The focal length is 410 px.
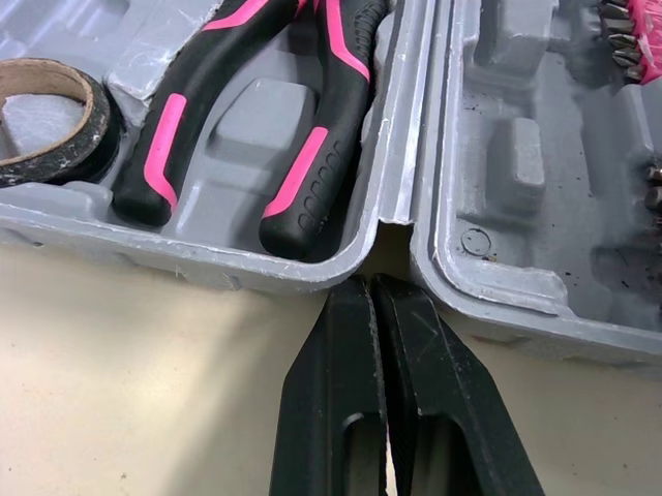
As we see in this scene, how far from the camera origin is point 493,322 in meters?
0.077

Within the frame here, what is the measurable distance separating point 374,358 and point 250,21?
0.100 meters

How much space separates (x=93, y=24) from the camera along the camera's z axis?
0.413 ft

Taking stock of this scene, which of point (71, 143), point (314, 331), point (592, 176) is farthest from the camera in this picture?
point (592, 176)

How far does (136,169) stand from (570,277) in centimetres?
10.7

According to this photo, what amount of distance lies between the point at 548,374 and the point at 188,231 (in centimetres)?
9.3

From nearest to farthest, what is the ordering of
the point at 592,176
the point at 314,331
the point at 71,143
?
the point at 314,331, the point at 71,143, the point at 592,176

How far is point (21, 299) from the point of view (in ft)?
0.326

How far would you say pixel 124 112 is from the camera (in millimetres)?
104

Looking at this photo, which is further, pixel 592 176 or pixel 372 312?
pixel 592 176

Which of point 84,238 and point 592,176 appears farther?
point 592,176

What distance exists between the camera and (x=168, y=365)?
0.096 metres

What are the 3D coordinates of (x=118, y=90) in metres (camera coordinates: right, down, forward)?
(-0.054, -0.040, 0.101)

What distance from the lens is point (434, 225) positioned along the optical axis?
0.080 m

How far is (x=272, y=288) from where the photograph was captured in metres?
0.085

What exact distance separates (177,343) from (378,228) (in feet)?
0.181

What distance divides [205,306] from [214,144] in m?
0.042

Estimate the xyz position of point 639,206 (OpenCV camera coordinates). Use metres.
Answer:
(0.077, -0.011, 0.102)

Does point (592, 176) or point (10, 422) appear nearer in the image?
point (10, 422)

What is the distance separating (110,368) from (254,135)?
6.6 centimetres

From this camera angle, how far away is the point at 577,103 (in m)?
0.128

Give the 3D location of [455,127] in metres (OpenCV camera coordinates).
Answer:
(0.027, -0.027, 0.092)

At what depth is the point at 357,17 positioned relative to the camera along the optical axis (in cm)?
11.3
